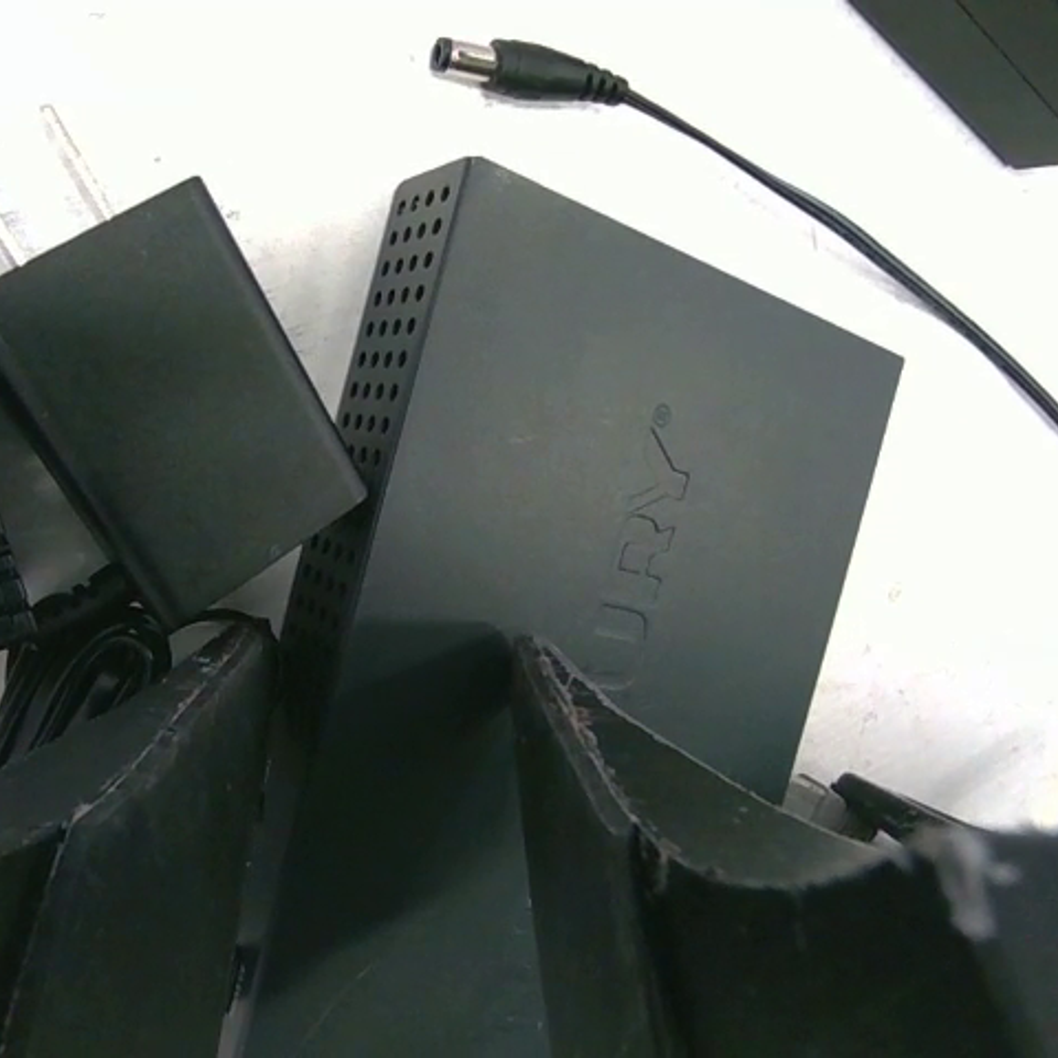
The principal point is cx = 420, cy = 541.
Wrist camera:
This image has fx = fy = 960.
Relative to the camera, what is the 3D location of the black power adapter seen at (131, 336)? Give three values in metres along the axes x right, y down, z forward.
Answer:
[-0.036, -0.026, 0.120]
